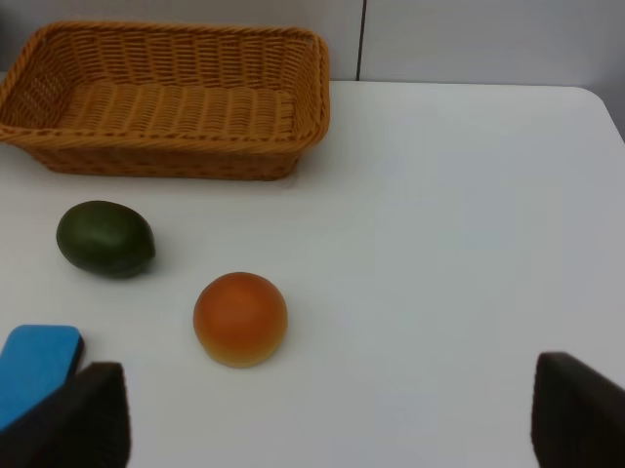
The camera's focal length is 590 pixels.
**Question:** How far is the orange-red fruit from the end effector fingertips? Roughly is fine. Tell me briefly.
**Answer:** 0.28 m away.

